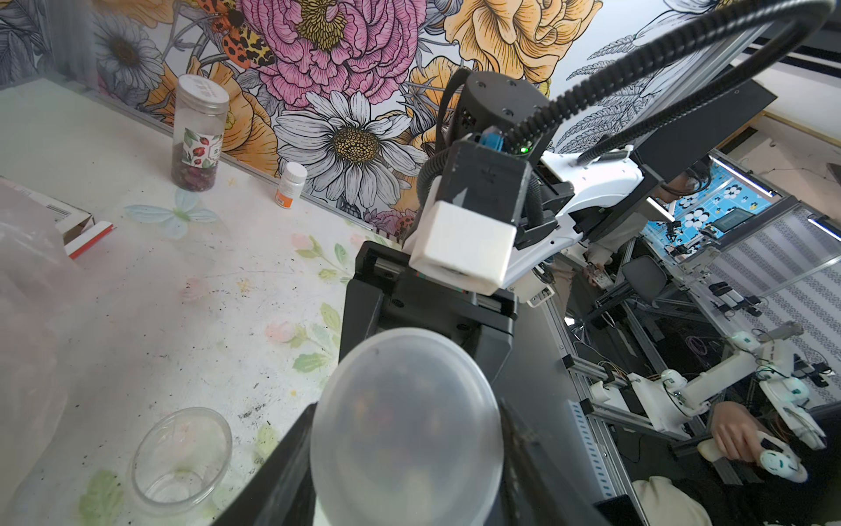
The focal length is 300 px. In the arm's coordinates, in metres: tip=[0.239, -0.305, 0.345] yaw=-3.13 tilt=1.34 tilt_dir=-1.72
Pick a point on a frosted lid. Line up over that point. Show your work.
Frosted lid: pixel (405, 419)
Where the gripper would land: (412, 421)
Gap right in the image: about -0.009 m
Gap up in the image: about -0.004 m
Image right, in the arm's axes = (cos(yaw), sin(yaw)) = (cos(-3.13), sin(-3.13)) = (-1.000, -0.012)
Image up, in the arm's axes = (-sin(yaw), cos(yaw)) = (0.012, -1.000)
Move = gap right * image right + gap up * image up = -0.009 * (-1.000, -0.012) + (-0.004) * (0.012, -1.000) = (0.009, 0.004) m
Target = tip + move = (0.239, -0.305) + (0.009, 0.004) = (0.248, -0.301) m
Distance to move = sqrt(0.009^2 + 0.004^2) = 0.010 m
Already lined up (within 0.02 m)? 0.010 < 0.02, so yes
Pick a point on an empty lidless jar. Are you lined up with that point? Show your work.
Empty lidless jar: pixel (182, 459)
Where the gripper would land: (412, 421)
Gap right in the image: about -0.063 m
Gap up in the image: about 0.020 m (as if seen from straight overhead; perspective puts the point's pixel below the landing spot)
Image right, in the arm's axes = (cos(yaw), sin(yaw)) = (cos(-3.13), sin(-3.13)) = (-1.000, -0.012)
Image up, in the arm's axes = (-sin(yaw), cos(yaw)) = (0.012, -1.000)
Move = gap right * image right + gap up * image up = -0.063 * (-1.000, -0.012) + 0.020 * (0.012, -1.000) = (0.063, -0.019) m
Target = tip + move = (0.239, -0.305) + (0.063, -0.019) = (0.302, -0.324) m
Distance to move = sqrt(0.063^2 + (-0.019)^2) = 0.066 m
Lined up (within 0.02 m)? 0.066 >= 0.02, so no
